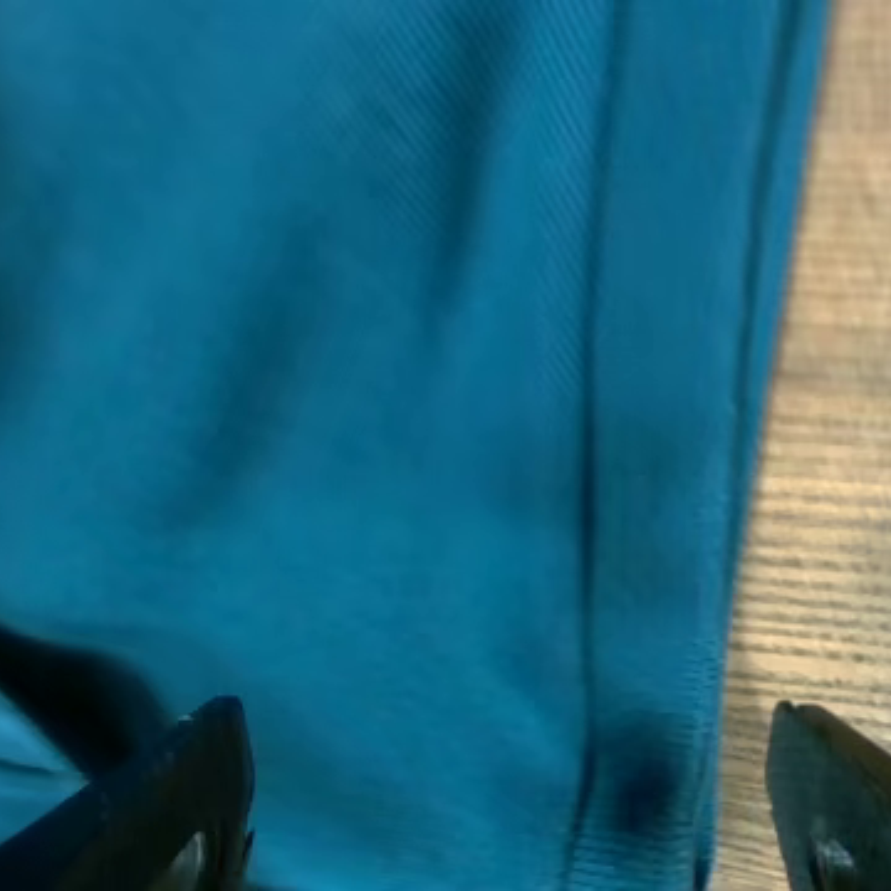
**Question:** How far forward must the end effector still travel before its fingertips draw even with the blue garment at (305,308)? In inches, please. Number only.
**Answer:** 2.0

**Question:** What is the two-direction offset between the gripper axis and the blue garment? In inches, please. Number only. Use signs: + is left and up.
**Answer:** +1.4, +1.5

